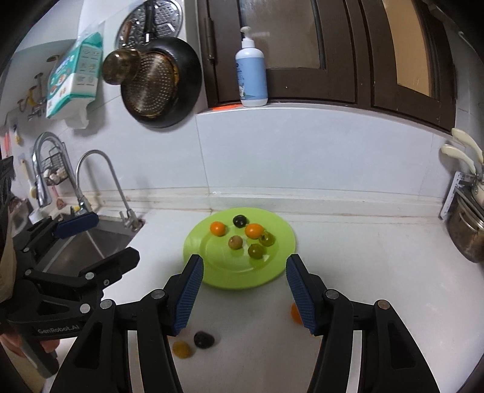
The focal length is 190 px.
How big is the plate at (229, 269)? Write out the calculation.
True size ~ 21.2 cm
Edge pixels: (183, 248), (295, 248)
Size in the image = 295 - 183 = 112 px
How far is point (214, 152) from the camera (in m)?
0.406
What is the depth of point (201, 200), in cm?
47.3
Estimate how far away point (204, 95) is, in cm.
37.5
